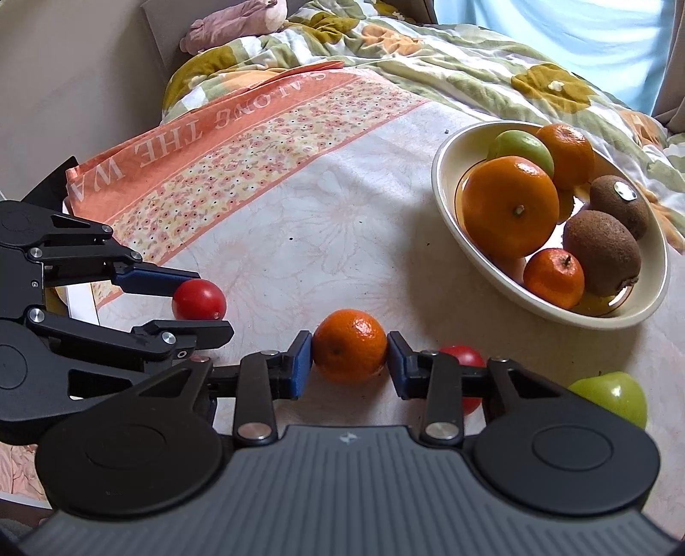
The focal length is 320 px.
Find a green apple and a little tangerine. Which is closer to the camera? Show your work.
Green apple: pixel (514, 141), depth: about 18.9 cm
Little tangerine: pixel (350, 342), depth: about 12.9 cm
Comparison: 12.9 < 18.9
Answer: little tangerine
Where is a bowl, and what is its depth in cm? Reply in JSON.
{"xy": [465, 149], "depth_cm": 23.3}
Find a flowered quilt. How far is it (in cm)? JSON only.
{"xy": [469, 68], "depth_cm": 75.9}
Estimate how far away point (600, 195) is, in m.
0.183
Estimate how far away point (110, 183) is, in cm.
26.0
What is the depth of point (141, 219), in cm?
25.7
